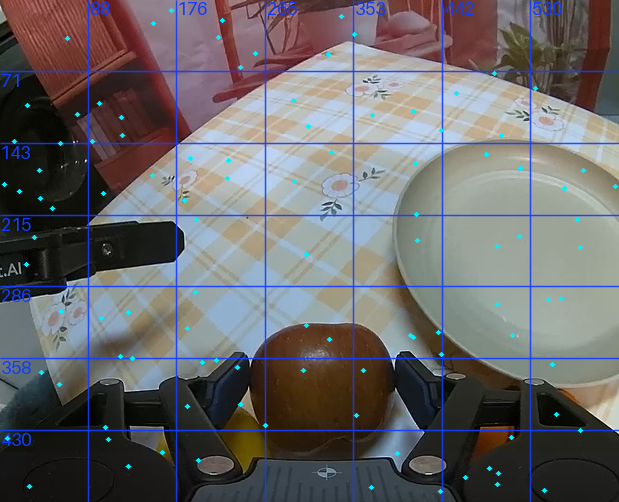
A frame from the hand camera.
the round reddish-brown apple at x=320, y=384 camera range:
4.7in
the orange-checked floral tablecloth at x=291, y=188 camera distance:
11.9in
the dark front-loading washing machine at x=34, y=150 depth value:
33.4in
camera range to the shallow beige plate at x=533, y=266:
7.7in
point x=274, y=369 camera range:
4.9in
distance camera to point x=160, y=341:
9.3in
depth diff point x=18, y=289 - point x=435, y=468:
1.3in
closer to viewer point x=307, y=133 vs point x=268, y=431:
point x=268, y=431
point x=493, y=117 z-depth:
12.3in
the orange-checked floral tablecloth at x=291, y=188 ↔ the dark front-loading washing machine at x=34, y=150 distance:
41.0in
